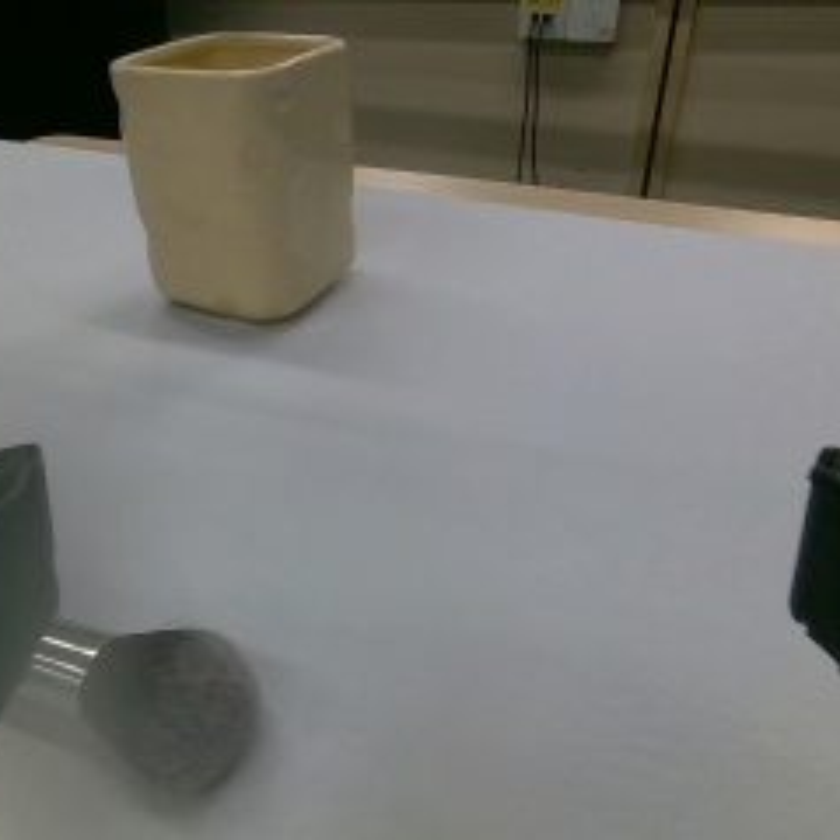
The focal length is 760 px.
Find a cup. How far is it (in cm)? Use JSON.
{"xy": [236, 166], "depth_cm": 29.9}
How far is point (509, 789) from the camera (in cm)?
16.7
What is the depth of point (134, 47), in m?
1.28
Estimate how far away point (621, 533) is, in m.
0.23
